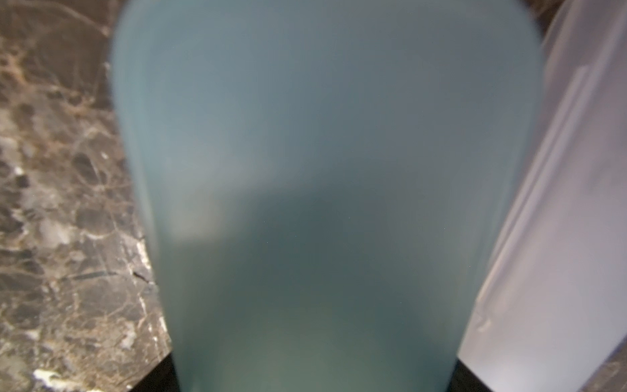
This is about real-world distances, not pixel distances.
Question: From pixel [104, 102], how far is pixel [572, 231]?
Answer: 17.7 cm.

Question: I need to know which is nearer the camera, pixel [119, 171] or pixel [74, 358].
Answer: Pixel [119, 171].

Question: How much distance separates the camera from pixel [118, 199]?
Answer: 7.7 cm.

